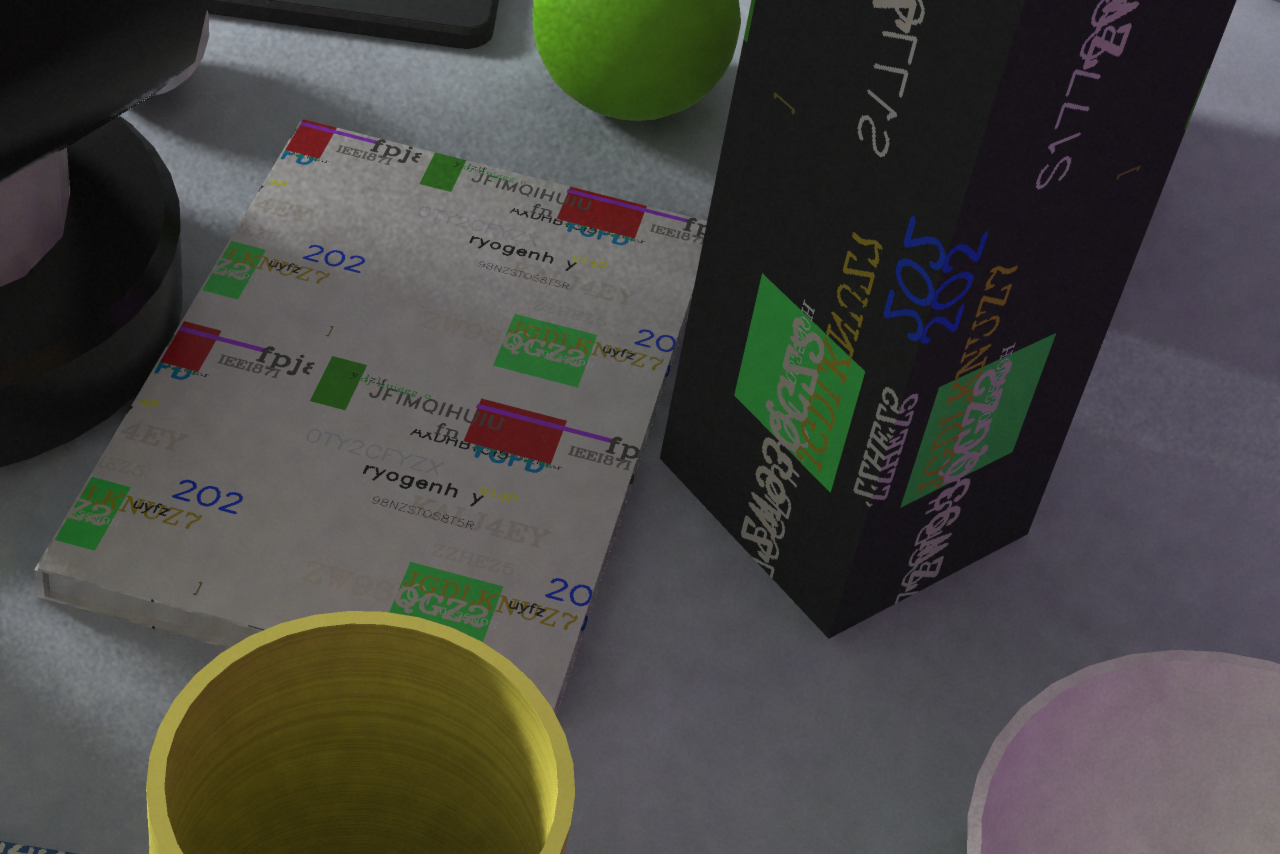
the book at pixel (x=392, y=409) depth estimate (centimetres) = 55.5
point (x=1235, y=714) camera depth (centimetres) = 49.7
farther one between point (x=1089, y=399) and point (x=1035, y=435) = point (x=1089, y=399)
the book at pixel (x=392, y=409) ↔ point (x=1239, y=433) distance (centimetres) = 24.1
